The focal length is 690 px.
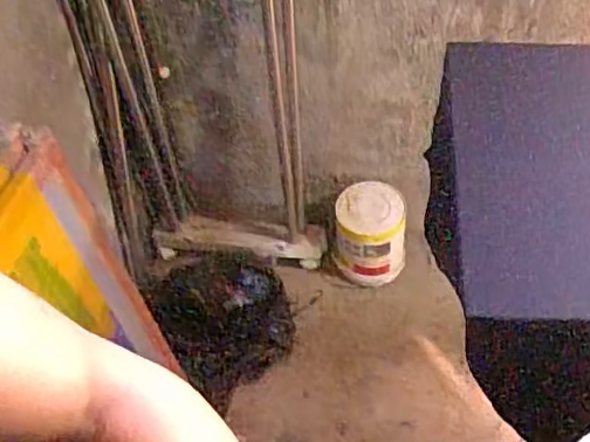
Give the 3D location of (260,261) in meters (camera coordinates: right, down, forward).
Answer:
(-0.083, 0.100, 1.712)

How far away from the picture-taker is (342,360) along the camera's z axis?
5.478ft

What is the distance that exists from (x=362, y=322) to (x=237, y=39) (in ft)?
2.487

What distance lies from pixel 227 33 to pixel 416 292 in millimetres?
780

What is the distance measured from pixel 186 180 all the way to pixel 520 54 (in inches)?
38.20

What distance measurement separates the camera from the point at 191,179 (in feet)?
5.568

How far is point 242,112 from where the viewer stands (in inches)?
61.30

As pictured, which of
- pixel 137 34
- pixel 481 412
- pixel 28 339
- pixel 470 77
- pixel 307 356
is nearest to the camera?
pixel 28 339

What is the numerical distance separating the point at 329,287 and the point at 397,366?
274mm

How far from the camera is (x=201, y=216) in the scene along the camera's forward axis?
69.41 inches

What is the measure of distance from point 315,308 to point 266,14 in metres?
0.758

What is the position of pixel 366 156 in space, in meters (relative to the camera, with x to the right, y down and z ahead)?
(0.168, -0.150, 1.592)

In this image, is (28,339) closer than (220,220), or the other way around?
(28,339)

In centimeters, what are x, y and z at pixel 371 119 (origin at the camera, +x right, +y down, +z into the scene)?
(17.0, -22.4, 152.0)

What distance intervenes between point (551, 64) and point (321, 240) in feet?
2.909

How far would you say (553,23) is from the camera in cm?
135.1

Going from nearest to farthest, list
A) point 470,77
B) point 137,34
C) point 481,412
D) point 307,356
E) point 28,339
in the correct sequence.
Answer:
1. point 28,339
2. point 470,77
3. point 137,34
4. point 481,412
5. point 307,356

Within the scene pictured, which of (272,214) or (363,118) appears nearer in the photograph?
(363,118)

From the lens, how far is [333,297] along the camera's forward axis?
175.4 centimetres

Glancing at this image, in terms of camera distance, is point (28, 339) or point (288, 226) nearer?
point (28, 339)

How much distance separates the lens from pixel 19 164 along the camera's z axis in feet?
3.433

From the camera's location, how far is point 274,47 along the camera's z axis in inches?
54.85

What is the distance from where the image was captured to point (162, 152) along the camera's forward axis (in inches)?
64.34
